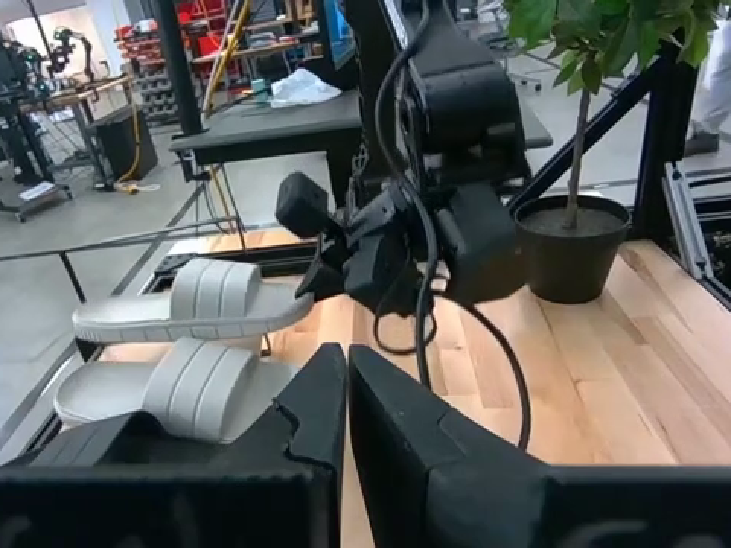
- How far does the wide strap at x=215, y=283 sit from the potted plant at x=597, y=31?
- ~41.0 cm.
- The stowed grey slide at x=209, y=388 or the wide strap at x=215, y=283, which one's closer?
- The stowed grey slide.
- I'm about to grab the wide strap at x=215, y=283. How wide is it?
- ~8.0 cm.
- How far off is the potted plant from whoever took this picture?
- ~42.5 cm.
